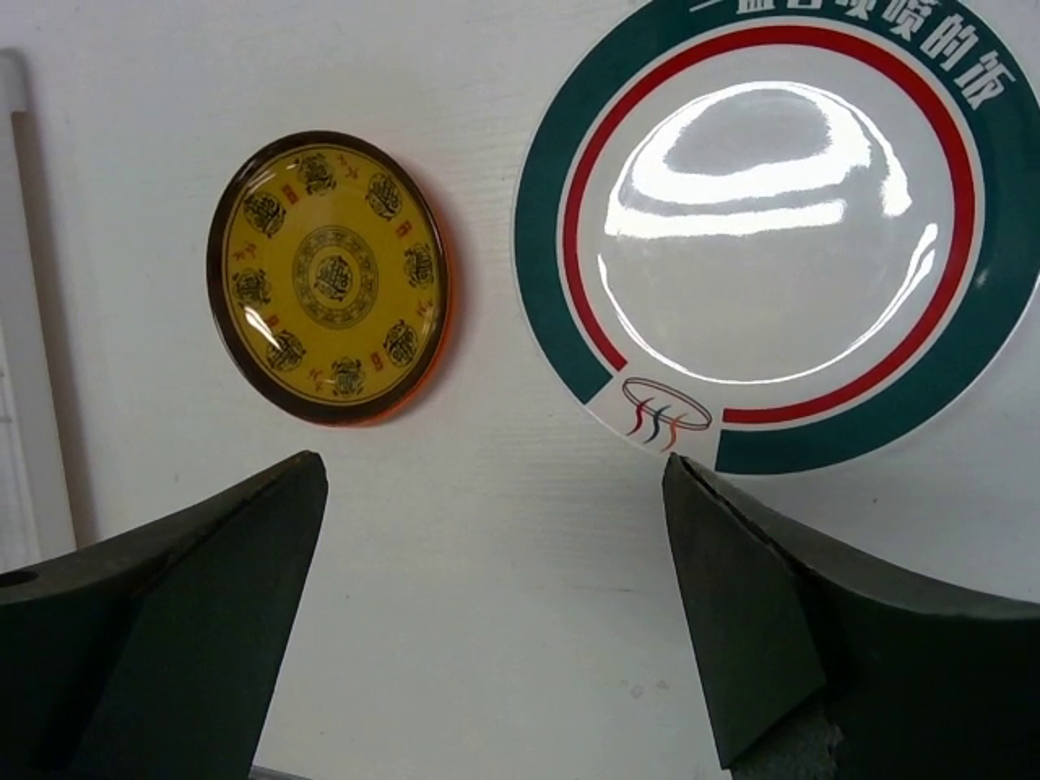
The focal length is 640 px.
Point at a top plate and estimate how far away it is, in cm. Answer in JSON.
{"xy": [330, 285], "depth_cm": 34.4}
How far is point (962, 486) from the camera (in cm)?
26.4
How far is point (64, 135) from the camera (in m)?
0.406
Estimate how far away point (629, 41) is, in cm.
25.5
